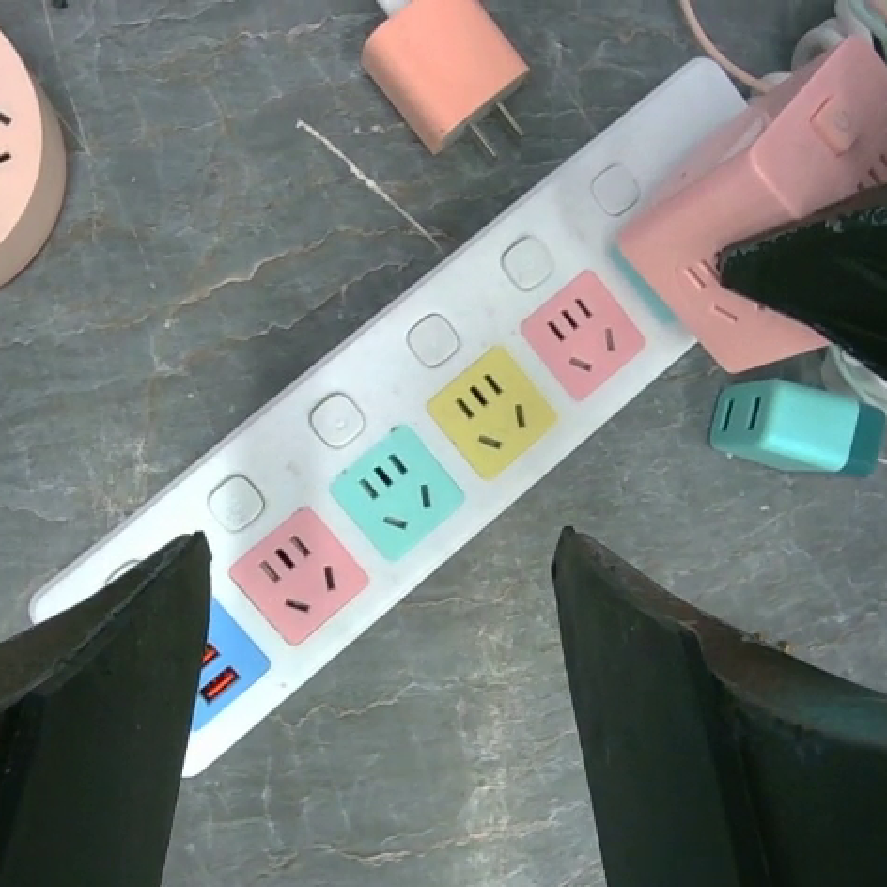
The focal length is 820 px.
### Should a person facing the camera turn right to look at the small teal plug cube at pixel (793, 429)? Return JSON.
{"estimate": "no"}

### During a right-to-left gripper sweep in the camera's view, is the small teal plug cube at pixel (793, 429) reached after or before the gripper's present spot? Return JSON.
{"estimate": "before"}

